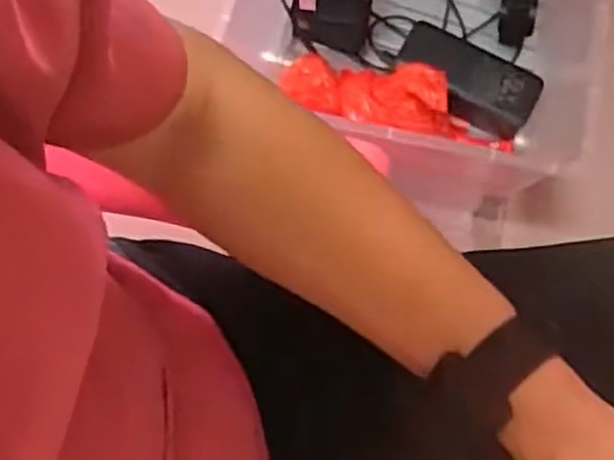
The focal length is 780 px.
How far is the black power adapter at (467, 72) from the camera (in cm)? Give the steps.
Edges: (399, 50), (531, 113)
True size: about 13.6 cm
Apparent size = sqrt((531 - 399)^2 + (113 - 50)^2) = 146 px
Distance = focal length * true size / apparent size = 780 * 13.6 / 146 = 72.7 cm
